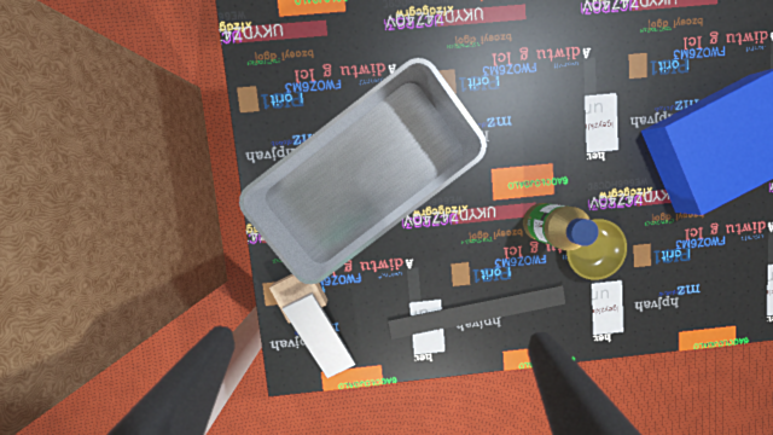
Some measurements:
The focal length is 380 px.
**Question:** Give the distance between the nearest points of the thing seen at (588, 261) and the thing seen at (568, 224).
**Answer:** about 1.0 centimetres

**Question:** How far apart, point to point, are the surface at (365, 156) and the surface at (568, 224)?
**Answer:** about 25.9 centimetres

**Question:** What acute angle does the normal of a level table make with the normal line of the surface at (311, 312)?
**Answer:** about 12 degrees

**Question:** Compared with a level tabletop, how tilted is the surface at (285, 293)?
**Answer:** about 0 degrees

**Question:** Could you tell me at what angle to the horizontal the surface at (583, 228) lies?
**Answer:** about 0 degrees

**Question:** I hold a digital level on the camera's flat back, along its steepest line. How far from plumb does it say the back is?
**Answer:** about 84 degrees

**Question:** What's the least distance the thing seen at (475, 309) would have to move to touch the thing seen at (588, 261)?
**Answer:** about 2.8 centimetres

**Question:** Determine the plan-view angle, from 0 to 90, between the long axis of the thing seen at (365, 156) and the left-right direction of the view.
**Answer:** about 37 degrees

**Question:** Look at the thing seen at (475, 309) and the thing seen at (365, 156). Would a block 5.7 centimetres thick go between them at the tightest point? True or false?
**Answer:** true

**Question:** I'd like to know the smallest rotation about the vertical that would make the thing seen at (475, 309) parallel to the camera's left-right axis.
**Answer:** about 11 degrees

